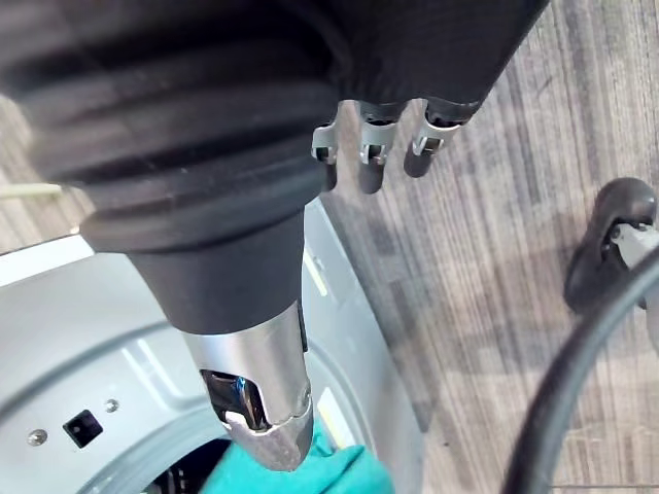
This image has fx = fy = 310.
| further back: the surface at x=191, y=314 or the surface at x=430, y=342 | surface at x=430, y=342 |
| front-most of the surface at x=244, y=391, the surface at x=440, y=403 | surface at x=244, y=391 |
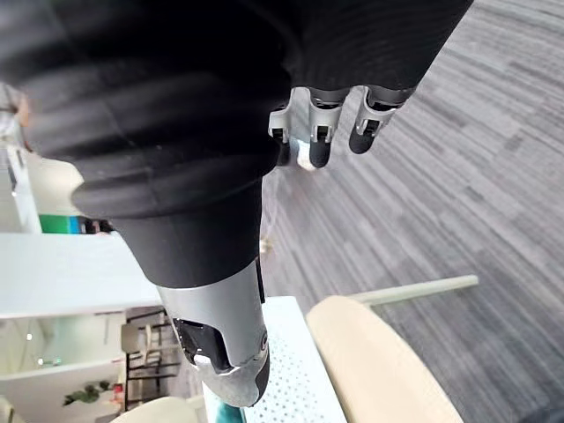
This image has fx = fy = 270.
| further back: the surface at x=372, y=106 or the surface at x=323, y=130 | surface at x=323, y=130 |
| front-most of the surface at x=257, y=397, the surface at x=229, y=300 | surface at x=229, y=300 |
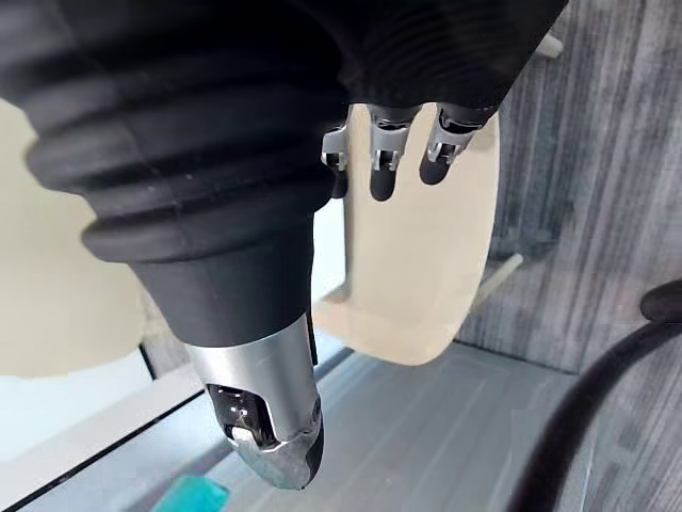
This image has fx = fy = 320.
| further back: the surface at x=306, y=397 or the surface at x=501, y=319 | surface at x=501, y=319 |
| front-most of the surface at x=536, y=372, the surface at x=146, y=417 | surface at x=146, y=417 |
